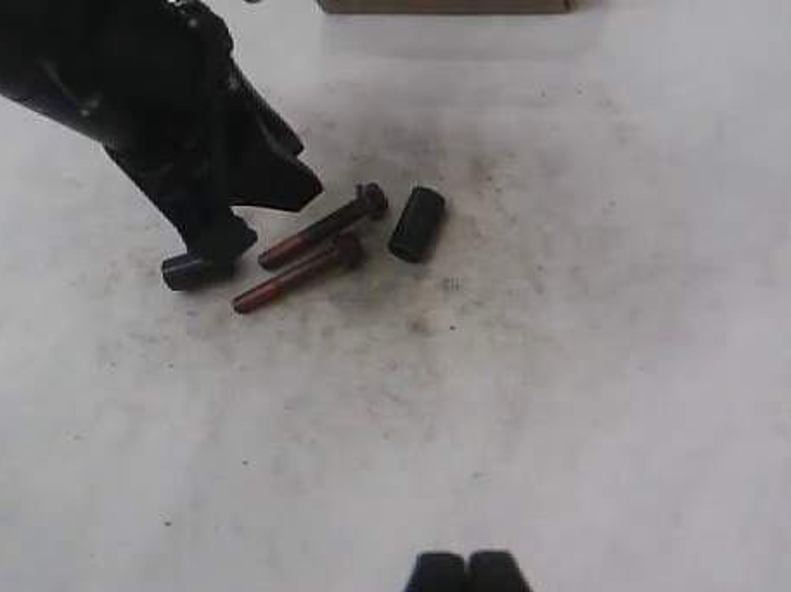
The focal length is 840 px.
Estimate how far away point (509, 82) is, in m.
0.443
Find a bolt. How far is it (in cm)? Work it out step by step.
Location: (369, 206)
Endpoints: (261, 254), (384, 195)
Size in pixels = sqrt((384 - 261)^2 + (254 - 195)^2) = 136 px
Actual size: about 7.3 cm
Depth = focal length * actual size / size in pixels = 840 * 7.3 / 136 = 45.1 cm
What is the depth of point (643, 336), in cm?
37.6
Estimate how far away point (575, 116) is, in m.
0.424
